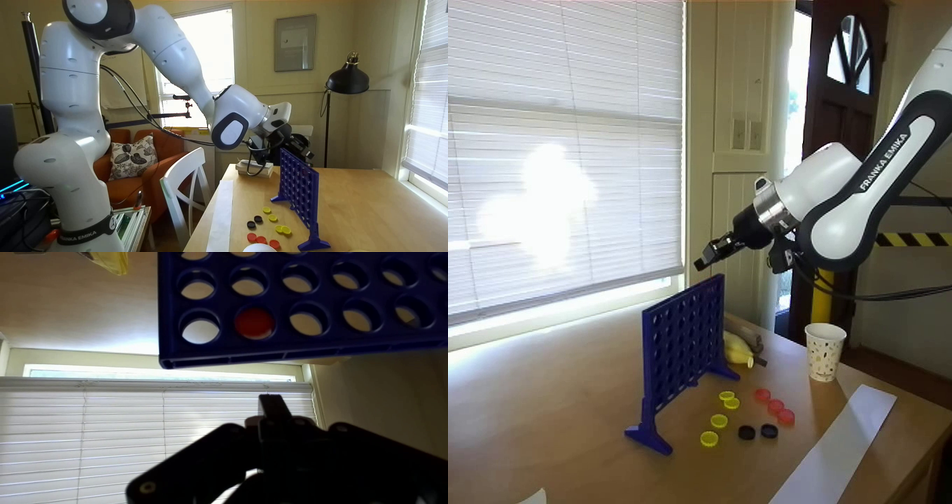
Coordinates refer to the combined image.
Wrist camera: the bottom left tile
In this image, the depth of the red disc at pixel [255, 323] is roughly 16.0 centimetres.
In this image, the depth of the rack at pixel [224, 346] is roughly 15.3 centimetres.
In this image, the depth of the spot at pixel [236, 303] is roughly 16.4 centimetres.
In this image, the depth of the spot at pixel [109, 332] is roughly 58.5 centimetres.
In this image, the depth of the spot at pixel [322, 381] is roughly 83.7 centimetres.
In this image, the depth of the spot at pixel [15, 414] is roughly 59.5 centimetres.
